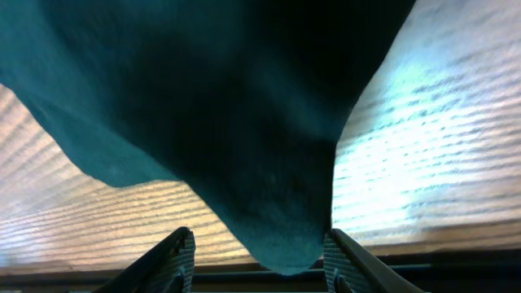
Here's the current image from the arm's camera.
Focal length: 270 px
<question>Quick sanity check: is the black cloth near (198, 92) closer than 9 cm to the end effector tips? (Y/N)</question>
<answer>Y</answer>
